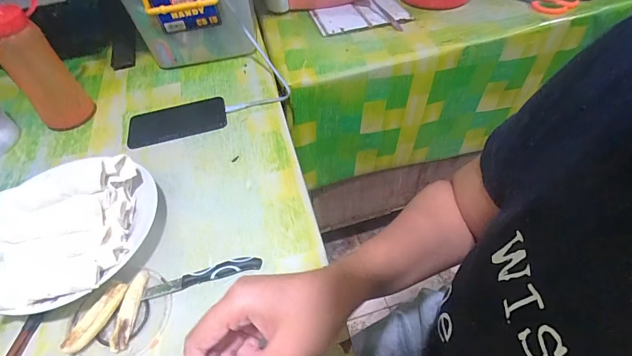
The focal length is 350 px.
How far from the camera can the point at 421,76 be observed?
70.8 cm

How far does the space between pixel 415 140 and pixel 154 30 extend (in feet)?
1.94

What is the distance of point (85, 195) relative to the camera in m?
0.39

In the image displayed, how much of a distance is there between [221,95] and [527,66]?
2.139ft

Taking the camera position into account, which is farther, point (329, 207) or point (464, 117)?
point (329, 207)

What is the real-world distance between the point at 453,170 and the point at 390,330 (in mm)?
629

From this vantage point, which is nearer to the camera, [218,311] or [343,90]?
[218,311]

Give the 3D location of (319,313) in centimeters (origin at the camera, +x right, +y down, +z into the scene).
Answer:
(0.3, 9.0, 23.5)

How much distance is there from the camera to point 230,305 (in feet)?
0.76

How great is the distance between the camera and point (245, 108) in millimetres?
574

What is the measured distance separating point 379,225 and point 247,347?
103.2cm

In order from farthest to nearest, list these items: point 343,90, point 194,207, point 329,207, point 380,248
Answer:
point 329,207
point 343,90
point 194,207
point 380,248

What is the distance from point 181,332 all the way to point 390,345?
0.28 meters

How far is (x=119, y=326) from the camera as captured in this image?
354mm

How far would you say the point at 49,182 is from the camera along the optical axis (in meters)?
0.42

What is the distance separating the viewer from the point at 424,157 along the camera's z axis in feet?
2.99

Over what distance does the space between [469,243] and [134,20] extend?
2.053 ft

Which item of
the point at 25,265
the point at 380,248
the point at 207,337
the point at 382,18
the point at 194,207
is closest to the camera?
the point at 207,337

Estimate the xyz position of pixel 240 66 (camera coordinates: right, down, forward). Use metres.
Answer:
(-0.142, -0.209, 0.657)

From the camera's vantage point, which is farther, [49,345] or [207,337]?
[49,345]

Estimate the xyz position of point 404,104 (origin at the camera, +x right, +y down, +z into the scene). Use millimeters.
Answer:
(187, -156, 745)

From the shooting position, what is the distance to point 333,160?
80.2 centimetres

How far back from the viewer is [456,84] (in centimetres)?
73.3
